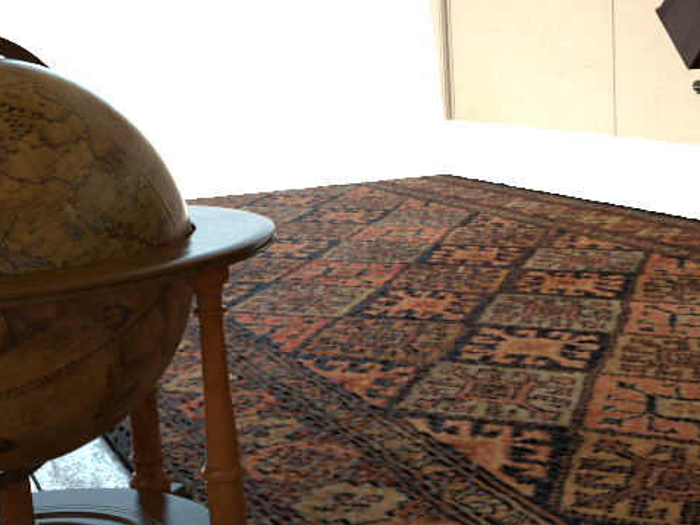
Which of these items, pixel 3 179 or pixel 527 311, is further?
pixel 527 311

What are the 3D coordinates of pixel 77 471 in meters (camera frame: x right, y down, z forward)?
(-0.91, 0.70, 4.43)

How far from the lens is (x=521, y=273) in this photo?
7291 millimetres

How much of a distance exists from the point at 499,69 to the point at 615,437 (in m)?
14.7

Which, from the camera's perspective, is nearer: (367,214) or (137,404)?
(137,404)

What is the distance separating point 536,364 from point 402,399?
0.69m

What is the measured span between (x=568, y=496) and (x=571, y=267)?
12.1 feet

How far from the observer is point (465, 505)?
3785mm

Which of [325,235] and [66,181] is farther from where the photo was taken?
[325,235]

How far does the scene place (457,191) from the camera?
36.5 feet

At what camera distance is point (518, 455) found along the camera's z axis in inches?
165

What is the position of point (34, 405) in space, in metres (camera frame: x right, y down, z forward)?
(-0.63, 0.29, 2.64)

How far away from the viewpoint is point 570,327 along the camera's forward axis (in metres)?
5.93

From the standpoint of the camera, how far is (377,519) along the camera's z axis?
147 inches

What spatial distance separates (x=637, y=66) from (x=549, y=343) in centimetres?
1022

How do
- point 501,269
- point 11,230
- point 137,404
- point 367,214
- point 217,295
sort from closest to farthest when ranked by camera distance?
point 11,230 < point 217,295 < point 137,404 < point 501,269 < point 367,214

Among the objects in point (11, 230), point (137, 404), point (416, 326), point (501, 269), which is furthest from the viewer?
point (501, 269)

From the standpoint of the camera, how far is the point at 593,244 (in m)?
8.10

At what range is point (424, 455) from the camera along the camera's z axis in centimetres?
425

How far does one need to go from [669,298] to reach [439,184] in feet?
17.9

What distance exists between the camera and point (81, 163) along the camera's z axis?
2.64 meters

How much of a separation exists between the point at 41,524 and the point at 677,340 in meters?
3.16

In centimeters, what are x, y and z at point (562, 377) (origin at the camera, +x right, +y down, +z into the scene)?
(84, 46, 509)
